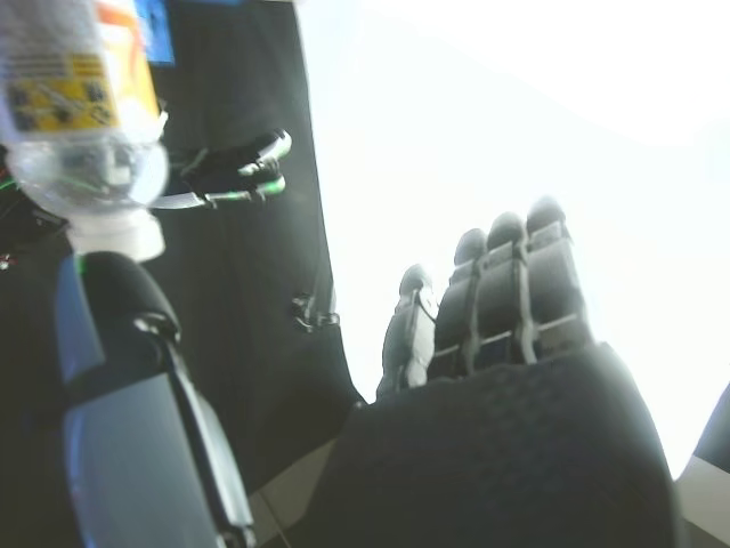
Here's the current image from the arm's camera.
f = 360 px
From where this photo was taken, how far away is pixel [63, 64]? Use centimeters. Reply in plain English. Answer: Looks like 12.1 cm.
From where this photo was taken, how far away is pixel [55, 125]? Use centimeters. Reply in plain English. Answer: Looks like 12.7 cm.
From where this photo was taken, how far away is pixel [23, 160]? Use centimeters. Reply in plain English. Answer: Looks like 13.3 cm.
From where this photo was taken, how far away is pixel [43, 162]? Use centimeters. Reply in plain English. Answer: Looks like 13.4 cm.
